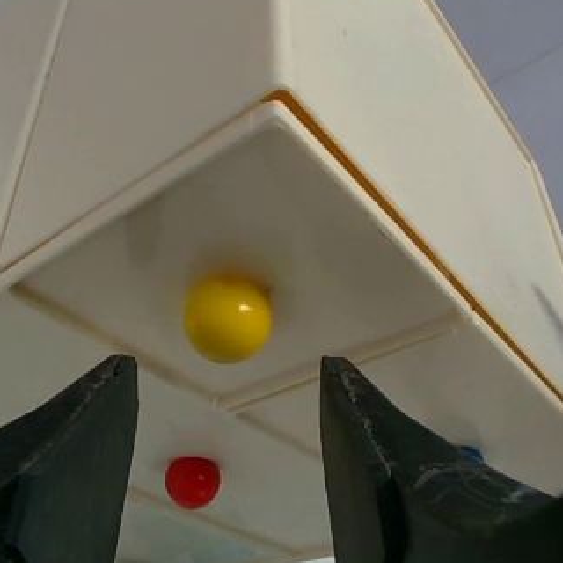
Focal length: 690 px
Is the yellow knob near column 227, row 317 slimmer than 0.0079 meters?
no

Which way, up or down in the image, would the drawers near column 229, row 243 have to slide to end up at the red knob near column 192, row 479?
down

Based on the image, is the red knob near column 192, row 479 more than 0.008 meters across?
yes

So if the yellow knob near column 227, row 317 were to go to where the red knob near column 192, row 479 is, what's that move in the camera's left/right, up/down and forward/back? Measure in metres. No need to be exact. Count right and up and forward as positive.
[-0.01, -0.06, +0.09]

